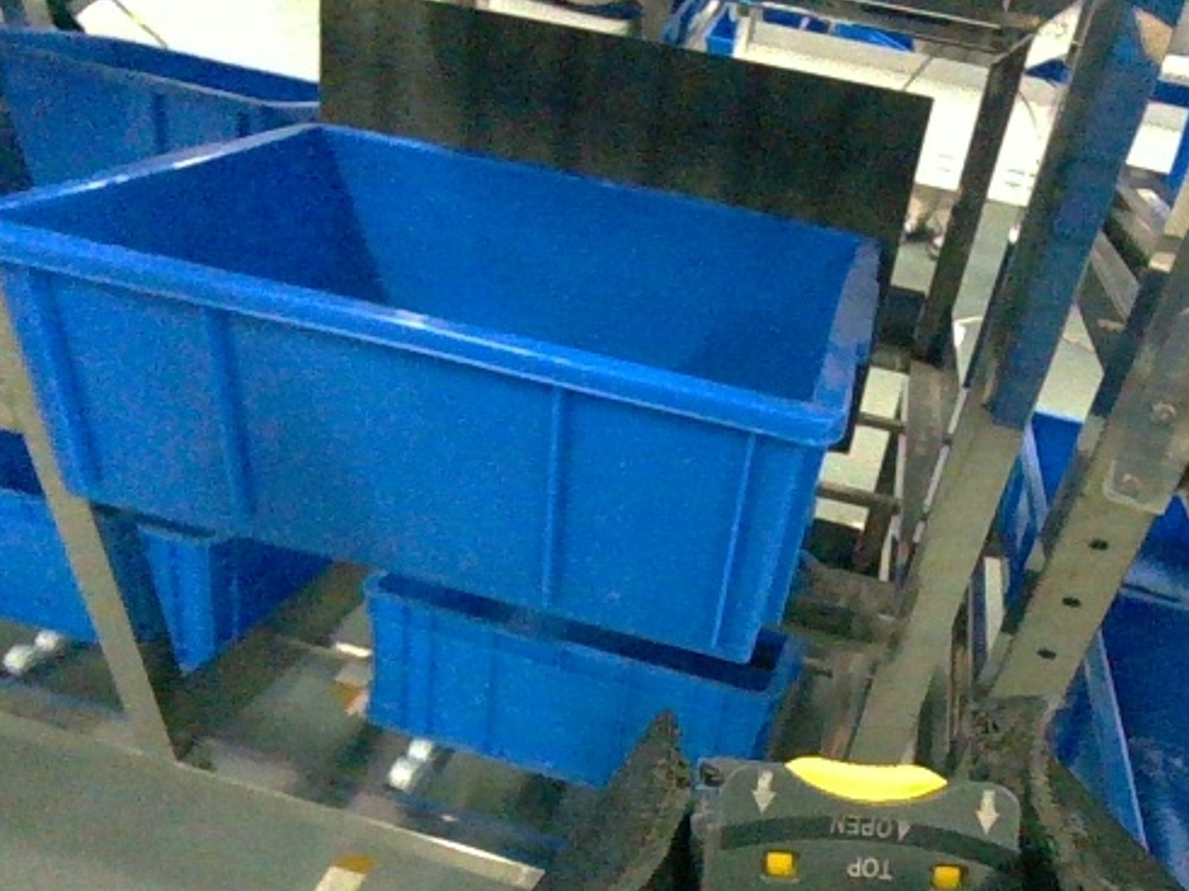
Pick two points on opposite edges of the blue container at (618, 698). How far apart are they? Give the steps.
True span ≈ 38.9 cm
Edges: (376, 663), (772, 721)
Apparent span = √((772 − 376)² + (721 − 663)²) = 400 px
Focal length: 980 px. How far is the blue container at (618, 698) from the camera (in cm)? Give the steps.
Distance from the camera = focal length × true span ÷ apparent span = 980 × 38.9 ÷ 400 = 95.3 cm
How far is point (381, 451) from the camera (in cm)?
51.7
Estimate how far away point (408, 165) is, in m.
0.818
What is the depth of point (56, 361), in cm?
52.7
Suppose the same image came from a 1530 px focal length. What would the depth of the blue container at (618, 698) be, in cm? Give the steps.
Distance from the camera = focal length × true span ÷ apparent span = 1530 × 38.9 ÷ 400 = 148.8 cm
